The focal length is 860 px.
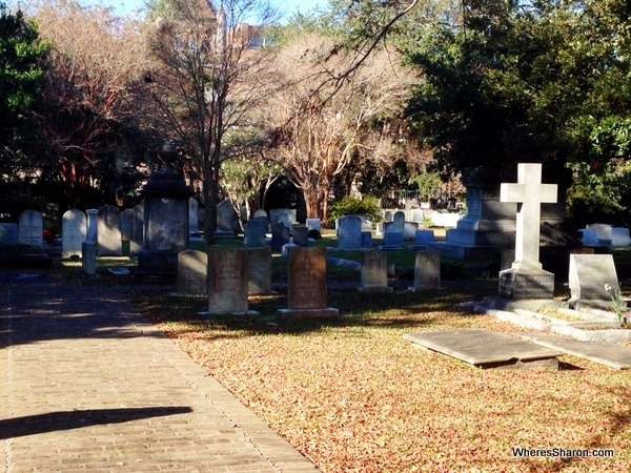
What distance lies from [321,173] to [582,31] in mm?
27418

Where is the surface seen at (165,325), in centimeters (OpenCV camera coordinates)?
(-227, 135, 1298)

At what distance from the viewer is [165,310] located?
14.5m

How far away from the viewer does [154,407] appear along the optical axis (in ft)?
25.6

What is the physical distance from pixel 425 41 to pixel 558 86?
89.1 feet

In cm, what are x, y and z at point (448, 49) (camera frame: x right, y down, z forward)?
(617, -866, 3972)

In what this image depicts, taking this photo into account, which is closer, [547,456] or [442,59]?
[547,456]

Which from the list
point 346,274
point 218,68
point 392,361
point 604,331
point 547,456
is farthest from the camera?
point 218,68

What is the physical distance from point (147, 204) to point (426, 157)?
30.3 metres

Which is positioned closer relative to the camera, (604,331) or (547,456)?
(547,456)

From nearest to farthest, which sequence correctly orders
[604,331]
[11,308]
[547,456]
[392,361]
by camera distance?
1. [547,456]
2. [392,361]
3. [604,331]
4. [11,308]

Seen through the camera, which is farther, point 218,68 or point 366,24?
point 218,68

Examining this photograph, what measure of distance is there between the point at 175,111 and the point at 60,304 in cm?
2441

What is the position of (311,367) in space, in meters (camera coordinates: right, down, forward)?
(-0.04, 1.51, 9.84)

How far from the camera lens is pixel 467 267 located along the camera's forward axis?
848 inches

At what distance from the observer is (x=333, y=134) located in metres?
43.1

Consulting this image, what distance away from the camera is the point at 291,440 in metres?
6.93

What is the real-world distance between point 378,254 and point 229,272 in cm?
453

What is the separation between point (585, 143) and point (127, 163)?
31247 mm

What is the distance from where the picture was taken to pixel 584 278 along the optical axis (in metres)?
14.5

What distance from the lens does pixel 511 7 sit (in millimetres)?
18297

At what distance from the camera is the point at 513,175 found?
25.0m

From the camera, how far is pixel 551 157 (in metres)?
21.5
